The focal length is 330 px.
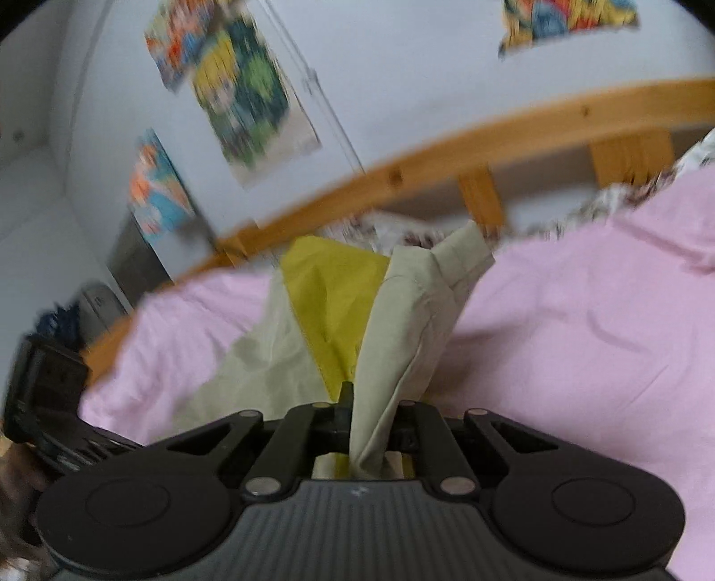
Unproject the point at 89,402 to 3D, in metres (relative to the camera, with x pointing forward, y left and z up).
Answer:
(0.425, 0.499, -0.170)

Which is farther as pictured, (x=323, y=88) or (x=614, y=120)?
(x=323, y=88)

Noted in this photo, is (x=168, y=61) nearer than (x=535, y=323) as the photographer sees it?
No

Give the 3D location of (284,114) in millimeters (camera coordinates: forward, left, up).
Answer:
(538, 153, 368)

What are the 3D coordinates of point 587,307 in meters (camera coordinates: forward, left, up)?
(0.223, -0.179, 0.001)

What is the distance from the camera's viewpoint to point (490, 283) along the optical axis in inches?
13.11

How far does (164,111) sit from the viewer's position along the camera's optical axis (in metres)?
0.660

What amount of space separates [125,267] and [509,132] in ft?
5.969

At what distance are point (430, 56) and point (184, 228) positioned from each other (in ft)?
2.809

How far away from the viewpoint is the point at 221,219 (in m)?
0.796

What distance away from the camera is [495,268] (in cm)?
34.9

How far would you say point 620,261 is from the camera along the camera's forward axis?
0.739 ft

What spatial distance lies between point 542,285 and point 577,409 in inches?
5.18

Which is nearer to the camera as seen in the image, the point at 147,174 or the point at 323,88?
the point at 323,88

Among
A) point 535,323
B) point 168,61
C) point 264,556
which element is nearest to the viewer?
point 264,556

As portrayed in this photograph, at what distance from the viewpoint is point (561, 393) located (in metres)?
0.198

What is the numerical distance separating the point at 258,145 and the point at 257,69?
0.167 meters

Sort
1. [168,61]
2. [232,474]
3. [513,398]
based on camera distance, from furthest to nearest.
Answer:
[168,61], [513,398], [232,474]

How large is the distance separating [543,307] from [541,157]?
233 millimetres

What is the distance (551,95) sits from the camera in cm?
32.9

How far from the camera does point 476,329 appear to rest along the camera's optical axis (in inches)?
11.37

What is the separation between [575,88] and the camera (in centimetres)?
30.3

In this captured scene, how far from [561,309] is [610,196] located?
7.34 inches
